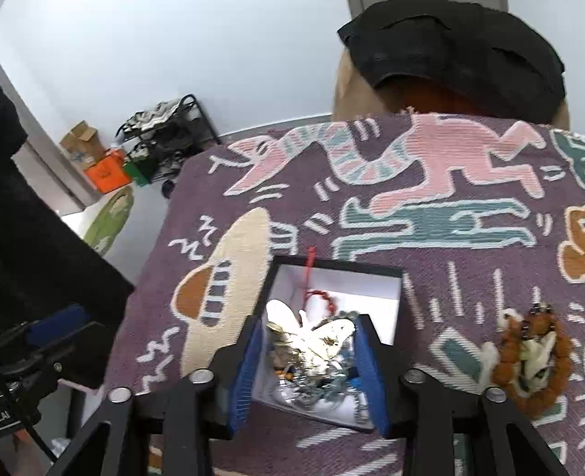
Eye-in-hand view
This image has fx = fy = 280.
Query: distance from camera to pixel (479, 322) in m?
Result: 0.196 meters
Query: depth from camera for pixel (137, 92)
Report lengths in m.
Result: 1.531 meters
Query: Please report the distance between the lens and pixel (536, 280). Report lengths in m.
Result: 0.193 meters
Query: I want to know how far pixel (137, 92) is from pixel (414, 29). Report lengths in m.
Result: 1.838 meters
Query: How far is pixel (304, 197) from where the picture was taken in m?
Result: 0.340 meters
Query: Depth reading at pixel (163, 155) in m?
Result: 1.759 meters
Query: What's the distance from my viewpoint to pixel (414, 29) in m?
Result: 0.377 meters
